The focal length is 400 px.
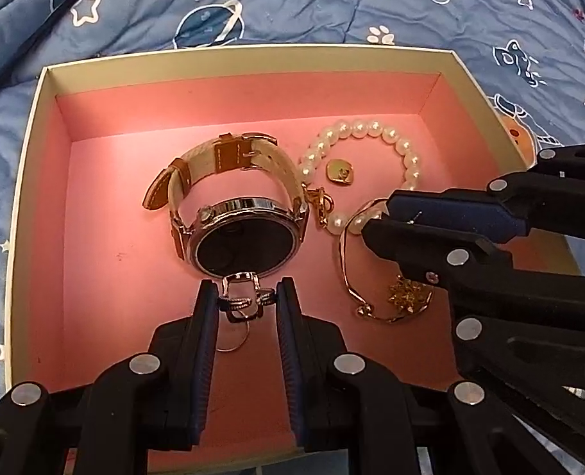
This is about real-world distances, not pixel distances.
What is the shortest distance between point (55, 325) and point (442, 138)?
0.681 ft

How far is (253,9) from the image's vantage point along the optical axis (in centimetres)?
21.8

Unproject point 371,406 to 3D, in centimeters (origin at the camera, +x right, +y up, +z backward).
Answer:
(1.6, -3.3, -7.1)

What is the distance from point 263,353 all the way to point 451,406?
0.086 metres

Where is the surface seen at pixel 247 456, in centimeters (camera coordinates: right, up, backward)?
(-1.0, -5.6, -8.9)

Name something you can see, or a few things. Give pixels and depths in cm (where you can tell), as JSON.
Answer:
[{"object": "thin gold bangle", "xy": [347, 270]}, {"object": "small gold charm", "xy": [340, 171], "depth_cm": 18.6}, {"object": "watch", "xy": [244, 235], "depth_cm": 13.3}, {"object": "open box", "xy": [251, 57], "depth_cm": 15.4}, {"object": "pearl bracelet", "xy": [378, 130]}]

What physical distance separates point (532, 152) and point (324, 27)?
165 millimetres

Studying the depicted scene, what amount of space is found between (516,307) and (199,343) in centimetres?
8.2

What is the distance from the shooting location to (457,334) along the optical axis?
0.094 meters

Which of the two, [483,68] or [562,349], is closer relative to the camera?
[562,349]

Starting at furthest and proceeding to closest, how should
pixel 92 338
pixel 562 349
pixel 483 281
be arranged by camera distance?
pixel 92 338 > pixel 483 281 > pixel 562 349

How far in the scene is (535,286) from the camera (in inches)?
3.55

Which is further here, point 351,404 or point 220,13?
point 220,13

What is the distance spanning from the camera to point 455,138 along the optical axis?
193 mm

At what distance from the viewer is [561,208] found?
0.114m

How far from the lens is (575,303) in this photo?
0.077 meters

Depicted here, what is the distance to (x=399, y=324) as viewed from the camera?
0.160 meters

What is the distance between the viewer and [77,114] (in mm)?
152
